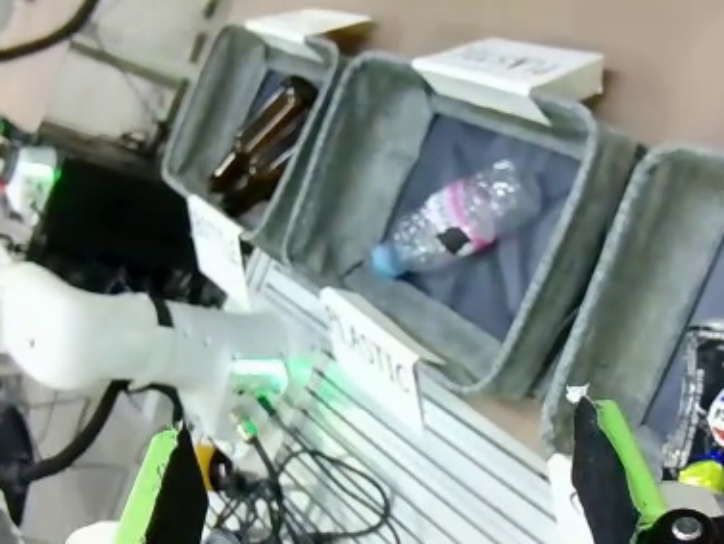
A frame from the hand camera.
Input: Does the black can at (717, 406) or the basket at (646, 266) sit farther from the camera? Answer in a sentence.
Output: Given the black can at (717, 406) and the basket at (646, 266), the farther one from the lens is the basket.
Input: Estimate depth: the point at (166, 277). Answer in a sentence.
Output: The point at (166, 277) has a depth from the camera of 2135 mm.
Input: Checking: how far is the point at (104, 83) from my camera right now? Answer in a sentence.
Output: The point at (104, 83) is at a depth of 2897 mm.
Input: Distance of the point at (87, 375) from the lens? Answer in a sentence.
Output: The camera is separated from the point at (87, 375) by 778 mm.
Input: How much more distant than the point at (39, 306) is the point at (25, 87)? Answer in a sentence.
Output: Relative to the point at (39, 306), the point at (25, 87) is further back by 1014 mm.
